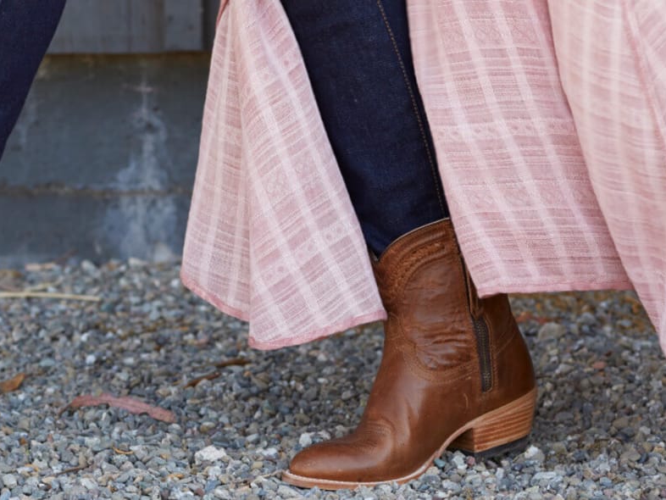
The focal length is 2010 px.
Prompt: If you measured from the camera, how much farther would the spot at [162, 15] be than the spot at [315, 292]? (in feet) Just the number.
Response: 3.1

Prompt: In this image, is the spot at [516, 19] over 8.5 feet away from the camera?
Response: no

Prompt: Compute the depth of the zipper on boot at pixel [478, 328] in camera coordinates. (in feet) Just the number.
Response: 5.8

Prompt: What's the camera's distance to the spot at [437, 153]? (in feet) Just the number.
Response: 5.6

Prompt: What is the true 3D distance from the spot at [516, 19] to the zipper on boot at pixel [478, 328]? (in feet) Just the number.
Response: 0.9

